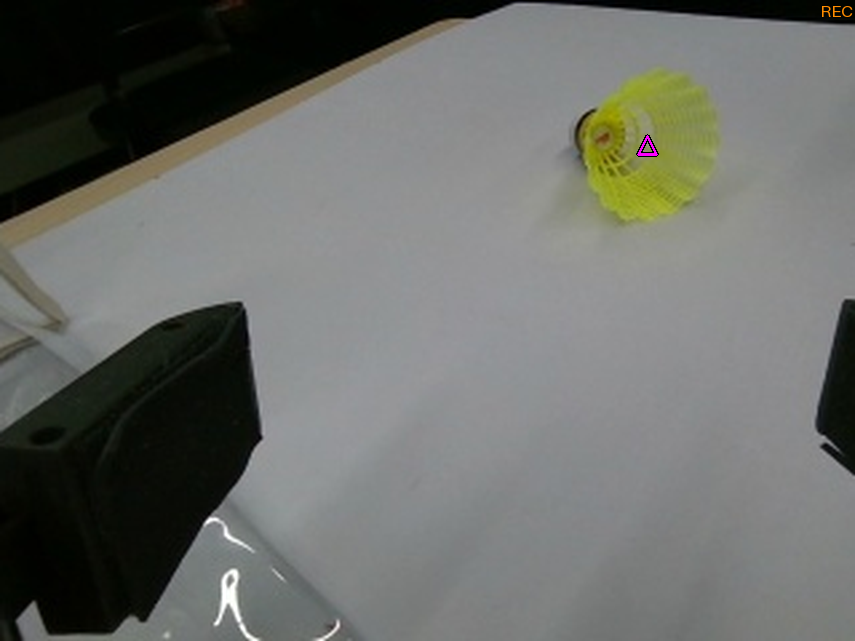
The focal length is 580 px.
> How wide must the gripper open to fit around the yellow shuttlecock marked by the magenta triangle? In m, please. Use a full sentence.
The breadth of the yellow shuttlecock marked by the magenta triangle is about 0.063m.
